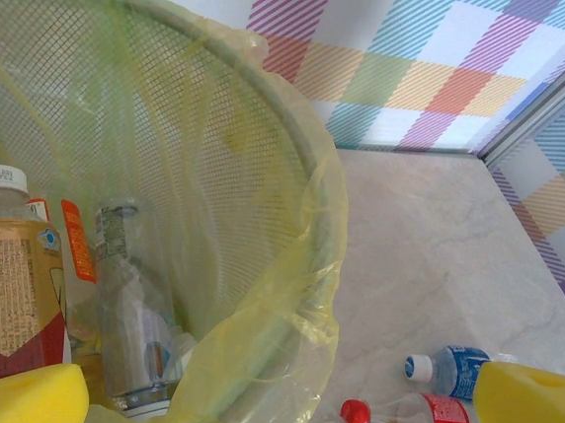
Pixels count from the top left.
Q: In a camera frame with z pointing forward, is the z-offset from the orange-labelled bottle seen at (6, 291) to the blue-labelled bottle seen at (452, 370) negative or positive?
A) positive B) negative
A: A
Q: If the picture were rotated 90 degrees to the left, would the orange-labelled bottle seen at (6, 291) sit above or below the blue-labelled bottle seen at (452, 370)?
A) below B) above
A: A
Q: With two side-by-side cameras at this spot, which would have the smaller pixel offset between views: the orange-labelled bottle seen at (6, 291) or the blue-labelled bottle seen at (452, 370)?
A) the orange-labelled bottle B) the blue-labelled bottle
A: B
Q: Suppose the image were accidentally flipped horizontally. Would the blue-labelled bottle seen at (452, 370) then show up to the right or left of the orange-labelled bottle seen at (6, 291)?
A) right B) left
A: B
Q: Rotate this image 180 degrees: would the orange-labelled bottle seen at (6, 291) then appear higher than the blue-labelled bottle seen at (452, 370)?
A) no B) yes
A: A
